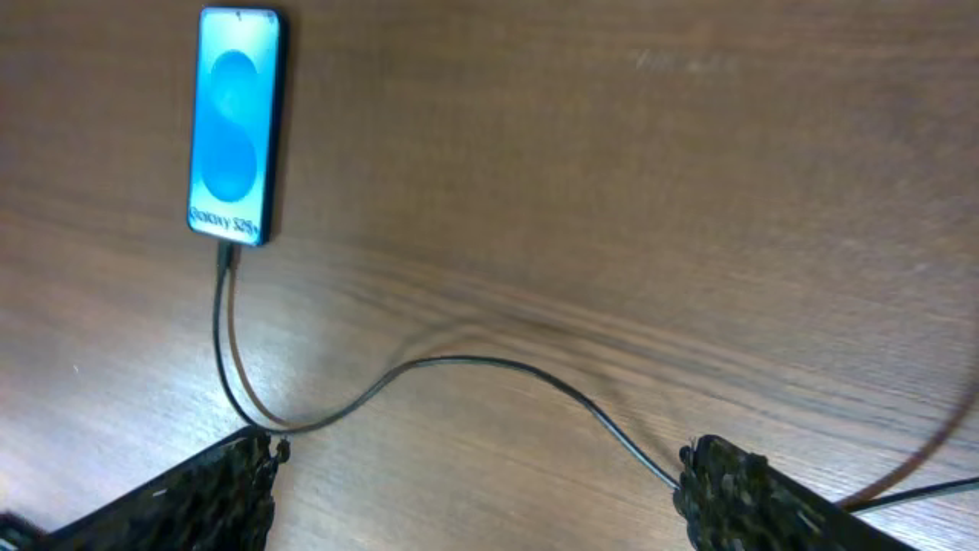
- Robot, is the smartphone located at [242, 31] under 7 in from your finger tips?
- Nope.
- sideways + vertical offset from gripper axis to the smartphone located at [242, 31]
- Left by 6.6 in, up by 3.2 in.
